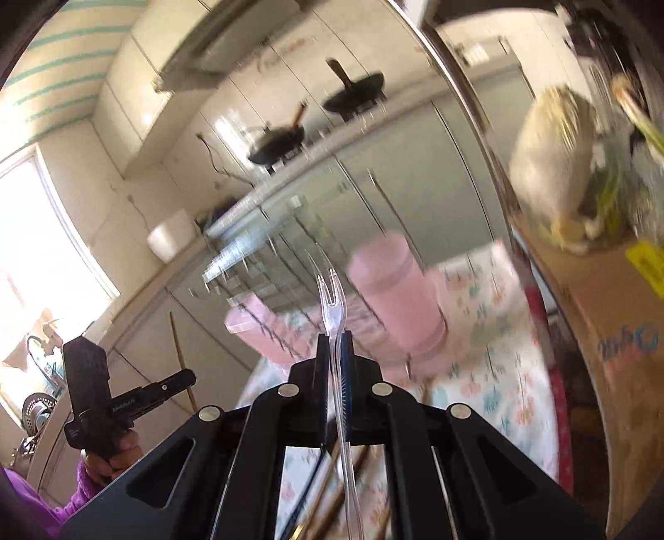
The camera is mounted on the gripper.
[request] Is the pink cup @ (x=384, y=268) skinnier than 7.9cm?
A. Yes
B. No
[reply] A.
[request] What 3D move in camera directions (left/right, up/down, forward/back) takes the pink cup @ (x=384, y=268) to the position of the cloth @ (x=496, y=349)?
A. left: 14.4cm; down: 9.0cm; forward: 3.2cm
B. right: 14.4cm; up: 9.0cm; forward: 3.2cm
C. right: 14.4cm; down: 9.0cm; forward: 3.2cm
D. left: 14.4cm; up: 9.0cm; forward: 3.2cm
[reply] C.
